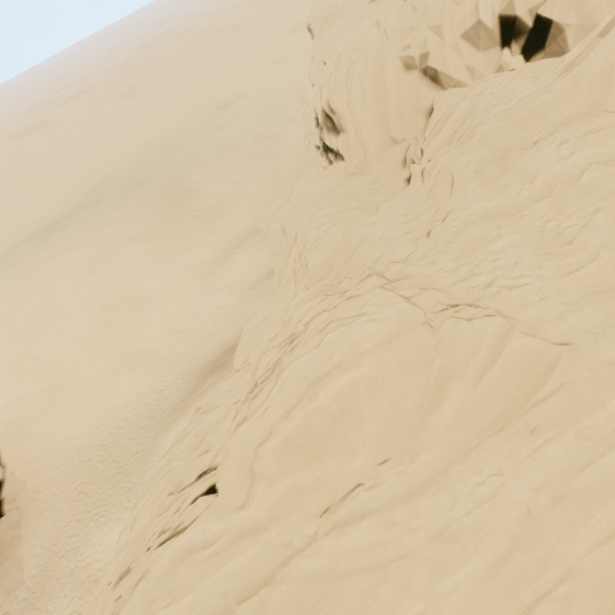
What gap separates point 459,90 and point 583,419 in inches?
682

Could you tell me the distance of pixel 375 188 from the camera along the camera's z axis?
22764 millimetres

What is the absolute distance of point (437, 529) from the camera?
433 inches

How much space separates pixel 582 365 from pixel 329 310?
24.1ft

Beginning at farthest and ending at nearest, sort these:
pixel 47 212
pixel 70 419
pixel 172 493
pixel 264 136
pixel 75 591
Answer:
pixel 47 212
pixel 264 136
pixel 70 419
pixel 75 591
pixel 172 493

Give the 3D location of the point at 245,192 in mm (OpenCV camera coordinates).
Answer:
(-7229, -13824, 49962)

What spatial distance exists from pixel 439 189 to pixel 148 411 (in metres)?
26.4

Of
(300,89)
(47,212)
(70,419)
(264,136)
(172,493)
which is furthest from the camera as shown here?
(47,212)

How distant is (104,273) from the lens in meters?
42.7

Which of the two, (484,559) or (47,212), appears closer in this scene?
(484,559)

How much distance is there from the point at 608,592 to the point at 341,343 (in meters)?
9.24

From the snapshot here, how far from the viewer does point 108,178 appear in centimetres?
8006

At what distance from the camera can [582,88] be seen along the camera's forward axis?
16107mm

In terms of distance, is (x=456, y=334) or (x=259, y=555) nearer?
(x=456, y=334)

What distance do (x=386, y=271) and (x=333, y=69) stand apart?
1552 centimetres

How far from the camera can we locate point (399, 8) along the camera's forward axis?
20.4m

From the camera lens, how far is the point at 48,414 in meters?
33.7

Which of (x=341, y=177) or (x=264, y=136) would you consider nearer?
(x=341, y=177)

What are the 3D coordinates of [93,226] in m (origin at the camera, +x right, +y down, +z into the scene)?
(-25.20, -9.53, 50.37)

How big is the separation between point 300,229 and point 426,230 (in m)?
7.16

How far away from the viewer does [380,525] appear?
37.1 feet

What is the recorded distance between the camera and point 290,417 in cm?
1180

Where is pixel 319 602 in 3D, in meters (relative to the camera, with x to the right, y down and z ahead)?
(0.39, 8.56, 11.61)
